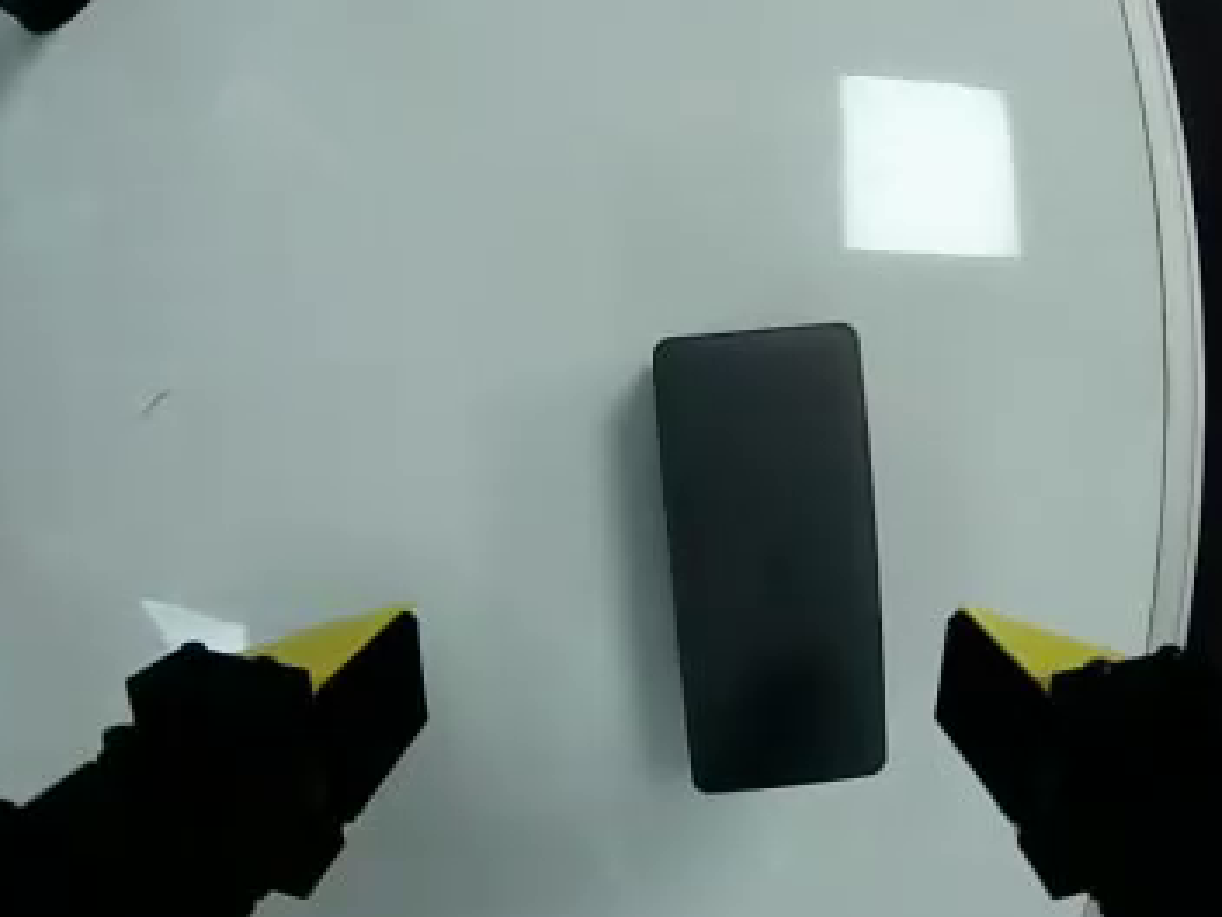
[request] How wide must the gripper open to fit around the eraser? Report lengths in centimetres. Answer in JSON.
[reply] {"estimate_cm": 4.6}
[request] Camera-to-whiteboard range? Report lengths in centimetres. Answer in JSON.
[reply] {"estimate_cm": 20.4}
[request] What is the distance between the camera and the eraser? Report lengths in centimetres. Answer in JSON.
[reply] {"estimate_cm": 15.4}
